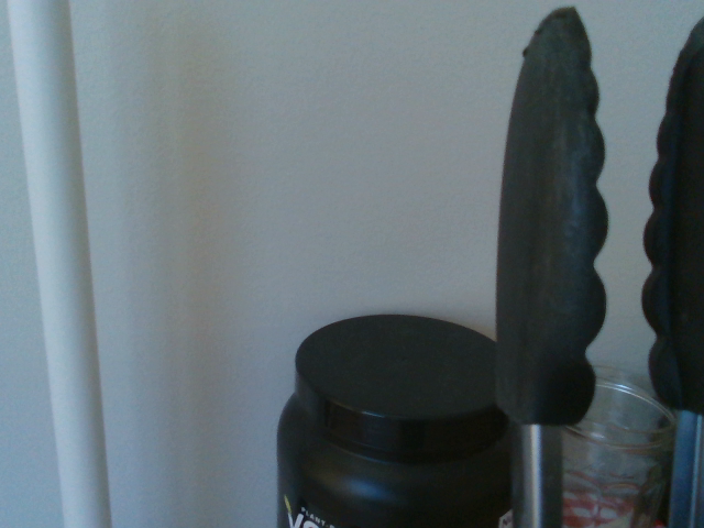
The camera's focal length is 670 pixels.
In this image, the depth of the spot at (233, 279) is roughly 14.4 in.
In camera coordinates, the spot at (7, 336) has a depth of 14.0 in.
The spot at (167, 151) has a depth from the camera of 13.3 in.
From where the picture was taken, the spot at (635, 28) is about 14.6 in away.
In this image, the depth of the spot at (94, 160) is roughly 13.1 in.
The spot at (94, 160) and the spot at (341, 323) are 6.1 in apart.
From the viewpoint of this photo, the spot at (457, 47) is 13.8 in away.
